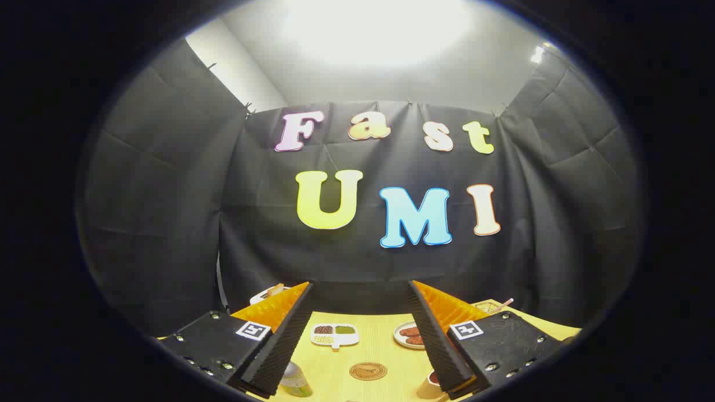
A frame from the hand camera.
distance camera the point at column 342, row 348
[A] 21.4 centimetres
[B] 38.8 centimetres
B
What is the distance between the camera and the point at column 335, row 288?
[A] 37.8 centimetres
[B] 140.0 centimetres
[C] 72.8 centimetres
C
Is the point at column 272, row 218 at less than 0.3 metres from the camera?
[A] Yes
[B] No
B
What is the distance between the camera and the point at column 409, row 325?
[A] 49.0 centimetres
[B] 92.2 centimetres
A
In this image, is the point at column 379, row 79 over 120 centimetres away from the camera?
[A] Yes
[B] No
A
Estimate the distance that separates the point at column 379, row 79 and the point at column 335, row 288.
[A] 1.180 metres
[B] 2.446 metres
B
